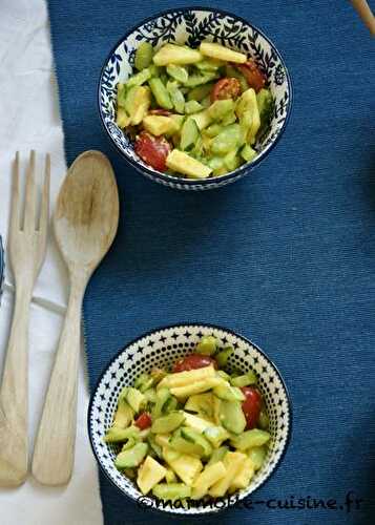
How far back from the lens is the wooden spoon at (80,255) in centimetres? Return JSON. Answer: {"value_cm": 107.9}
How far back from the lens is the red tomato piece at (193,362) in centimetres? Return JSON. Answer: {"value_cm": 101.7}
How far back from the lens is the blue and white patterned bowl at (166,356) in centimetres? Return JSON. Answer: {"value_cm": 103.3}
